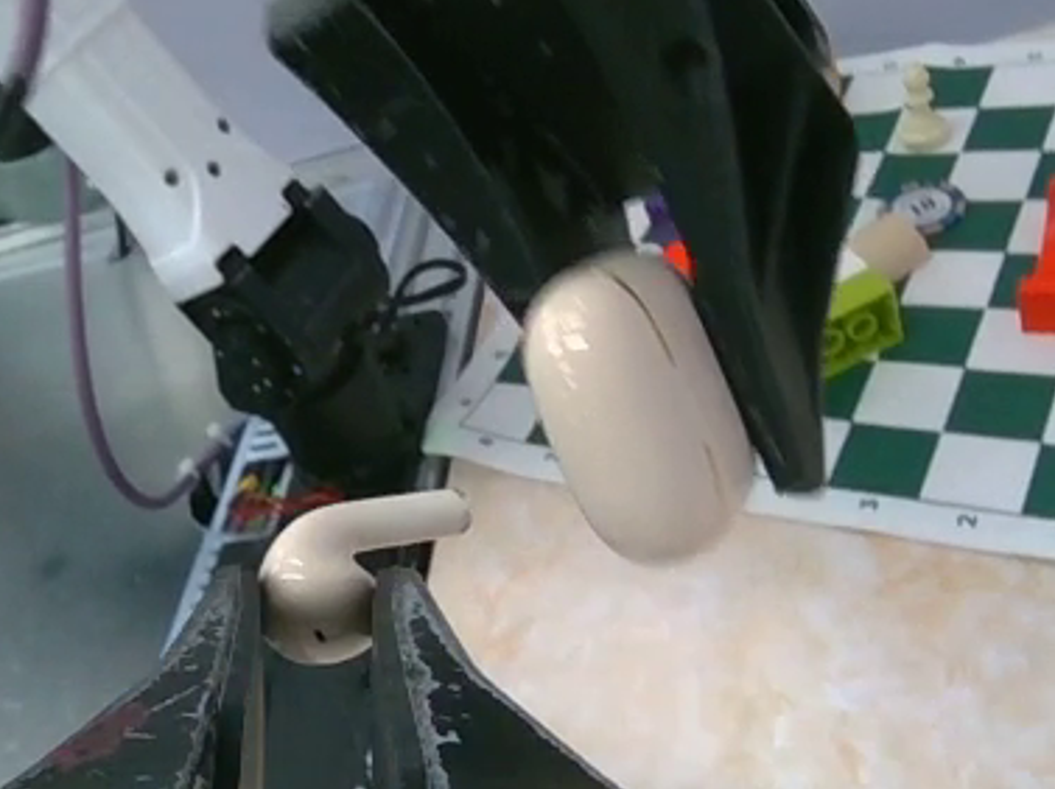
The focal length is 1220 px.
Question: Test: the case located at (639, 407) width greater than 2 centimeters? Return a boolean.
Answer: True

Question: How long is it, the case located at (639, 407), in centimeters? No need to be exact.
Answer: 5

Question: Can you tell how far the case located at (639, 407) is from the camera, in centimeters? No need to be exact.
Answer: 20

